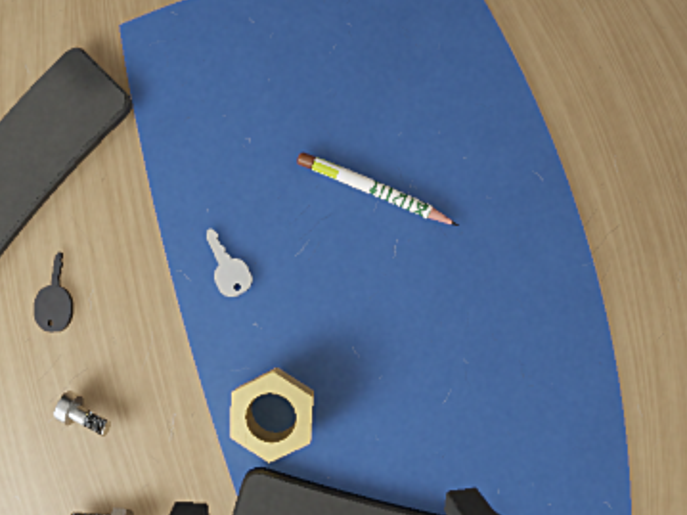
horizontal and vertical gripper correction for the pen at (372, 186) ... 3.0 cm right / 10.9 cm up
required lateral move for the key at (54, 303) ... left
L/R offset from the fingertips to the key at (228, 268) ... 4.2 cm left
